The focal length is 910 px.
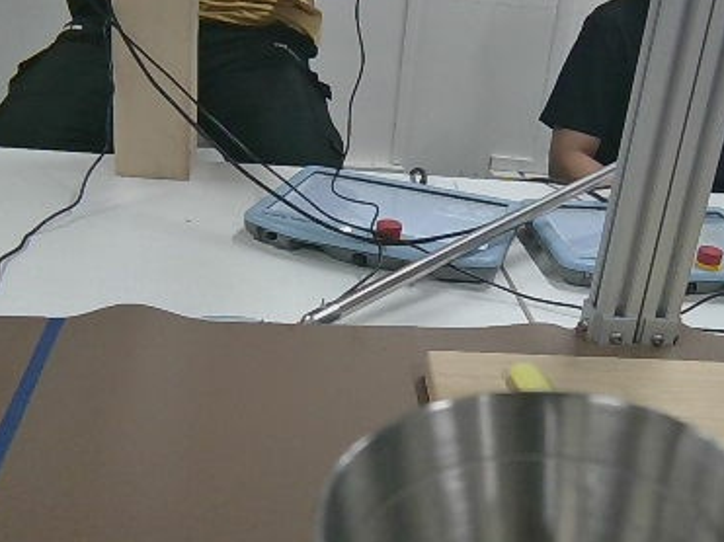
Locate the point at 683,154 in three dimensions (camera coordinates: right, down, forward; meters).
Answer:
(0.213, -0.077, 0.585)

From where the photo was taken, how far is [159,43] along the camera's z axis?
114.6 centimetres

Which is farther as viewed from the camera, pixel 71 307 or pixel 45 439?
pixel 71 307

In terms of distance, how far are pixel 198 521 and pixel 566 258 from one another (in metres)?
0.653

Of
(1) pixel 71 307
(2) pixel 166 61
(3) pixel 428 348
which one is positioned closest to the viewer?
(3) pixel 428 348

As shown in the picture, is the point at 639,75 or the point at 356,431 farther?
the point at 639,75

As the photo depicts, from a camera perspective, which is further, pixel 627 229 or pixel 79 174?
pixel 79 174

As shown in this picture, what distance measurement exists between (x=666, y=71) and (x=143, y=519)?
403 millimetres

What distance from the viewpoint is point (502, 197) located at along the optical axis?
1.225 m

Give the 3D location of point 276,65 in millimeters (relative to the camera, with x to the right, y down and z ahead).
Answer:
(-138, -334, 1492)

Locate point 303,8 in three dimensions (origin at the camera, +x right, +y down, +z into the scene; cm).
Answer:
(-10.2, -46.2, 161.5)

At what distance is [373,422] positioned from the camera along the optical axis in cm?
53.7

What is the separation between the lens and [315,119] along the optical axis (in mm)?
1435

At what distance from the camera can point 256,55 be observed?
150.6 cm

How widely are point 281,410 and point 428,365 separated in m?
0.096

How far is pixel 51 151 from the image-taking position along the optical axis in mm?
1274

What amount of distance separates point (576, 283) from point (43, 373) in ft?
2.020

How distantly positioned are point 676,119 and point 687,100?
14 millimetres

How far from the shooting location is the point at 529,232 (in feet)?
3.692

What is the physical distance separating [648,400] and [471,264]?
43.5 cm

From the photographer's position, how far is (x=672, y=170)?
0.589 meters

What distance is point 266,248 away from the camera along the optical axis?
1.021 meters

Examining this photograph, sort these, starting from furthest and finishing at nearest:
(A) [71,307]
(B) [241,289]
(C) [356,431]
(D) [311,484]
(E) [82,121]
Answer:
(E) [82,121] → (B) [241,289] → (A) [71,307] → (C) [356,431] → (D) [311,484]
